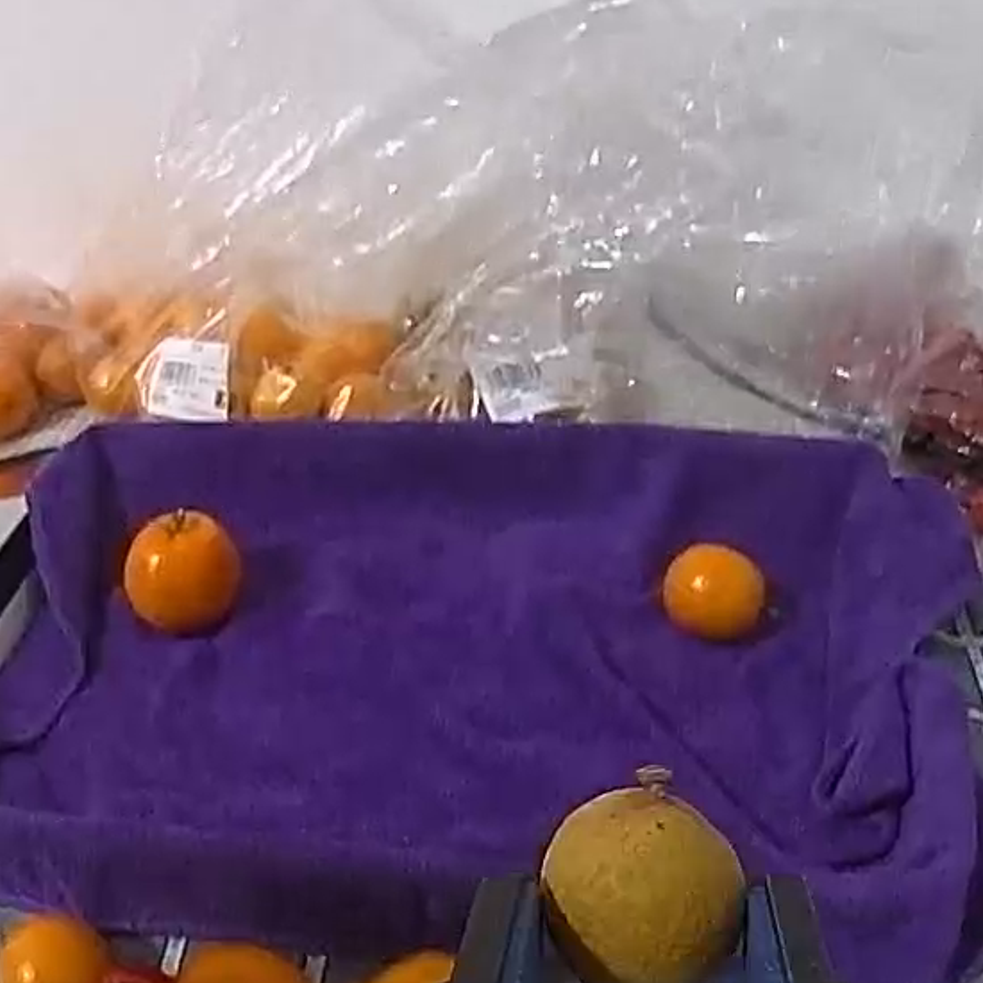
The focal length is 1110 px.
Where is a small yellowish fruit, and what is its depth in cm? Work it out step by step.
Position in the image: (640, 885)
Endpoints: (565, 817), (714, 969)
Size in the image = √((714 - 565)² + (969 - 817)²) = 213 px
Actual size ≈ 2.3 cm
Distance from the camera = focal length × actual size / size in the image = 1110 × 2.3 / 213 = 12.0 cm
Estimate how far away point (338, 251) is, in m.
0.461
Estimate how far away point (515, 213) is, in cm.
43.3
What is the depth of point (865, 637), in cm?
35.0
